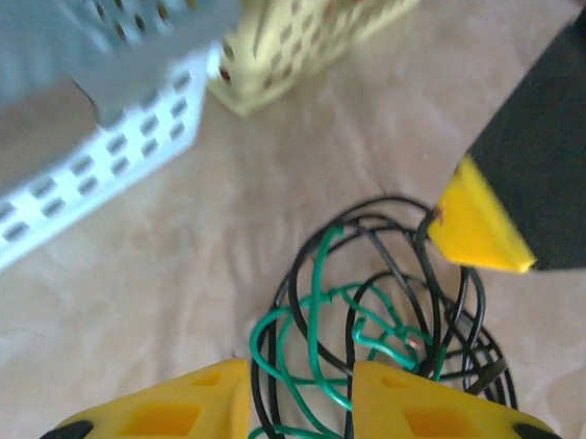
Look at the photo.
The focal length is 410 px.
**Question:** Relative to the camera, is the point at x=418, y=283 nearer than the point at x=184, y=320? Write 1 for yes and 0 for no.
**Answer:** 0

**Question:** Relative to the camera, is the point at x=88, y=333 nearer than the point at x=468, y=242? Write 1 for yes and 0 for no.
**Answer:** 0

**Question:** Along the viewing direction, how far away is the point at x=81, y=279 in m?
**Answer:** 0.166

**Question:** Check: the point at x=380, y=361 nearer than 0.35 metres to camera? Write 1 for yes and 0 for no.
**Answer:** 1

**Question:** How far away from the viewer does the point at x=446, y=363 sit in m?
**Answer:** 0.189

